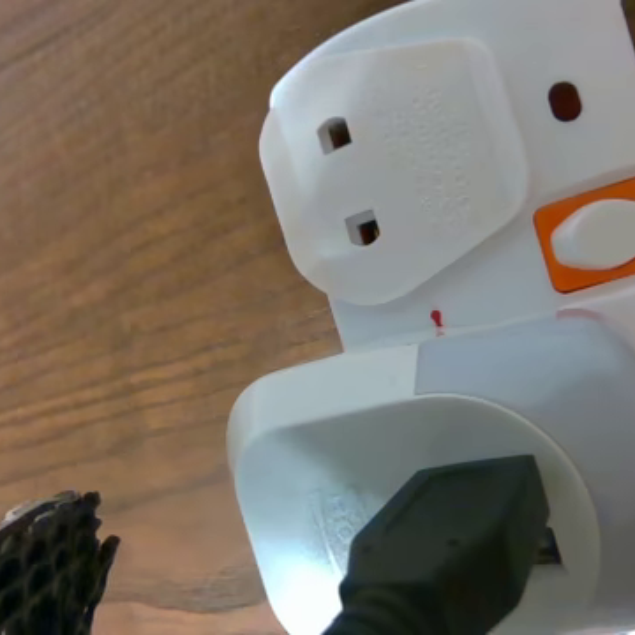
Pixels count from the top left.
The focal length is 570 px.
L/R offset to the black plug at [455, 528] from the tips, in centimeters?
1.0 to the right
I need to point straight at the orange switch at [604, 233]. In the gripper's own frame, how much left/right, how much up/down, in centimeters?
4.2 to the right / 4.4 up
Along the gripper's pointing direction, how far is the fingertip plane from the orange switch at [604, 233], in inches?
0.9
